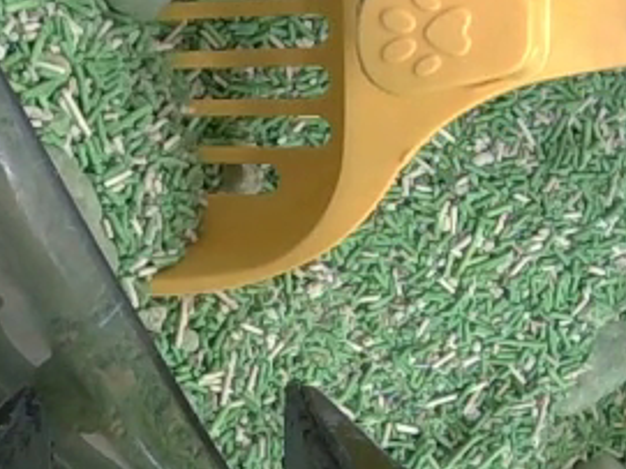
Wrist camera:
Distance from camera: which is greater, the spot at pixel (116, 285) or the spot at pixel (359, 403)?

the spot at pixel (359, 403)

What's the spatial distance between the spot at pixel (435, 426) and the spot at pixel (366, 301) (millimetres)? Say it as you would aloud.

forty millimetres

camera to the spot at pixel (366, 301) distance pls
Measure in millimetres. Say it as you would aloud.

two hundred thirty-three millimetres

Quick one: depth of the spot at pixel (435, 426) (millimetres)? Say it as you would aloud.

two hundred forty-three millimetres

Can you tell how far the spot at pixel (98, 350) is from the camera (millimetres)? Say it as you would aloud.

one hundred twenty-eight millimetres

